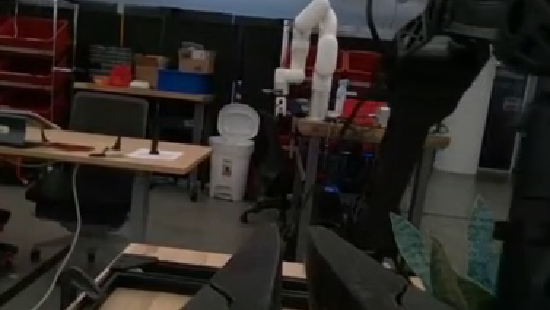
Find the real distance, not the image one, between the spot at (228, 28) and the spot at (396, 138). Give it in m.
3.98
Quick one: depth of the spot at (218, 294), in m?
0.07
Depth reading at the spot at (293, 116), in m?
2.34
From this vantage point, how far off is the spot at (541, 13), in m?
0.24
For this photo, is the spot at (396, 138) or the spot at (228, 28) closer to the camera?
spot at (396, 138)
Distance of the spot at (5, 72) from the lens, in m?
3.97
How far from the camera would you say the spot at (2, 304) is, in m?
2.10
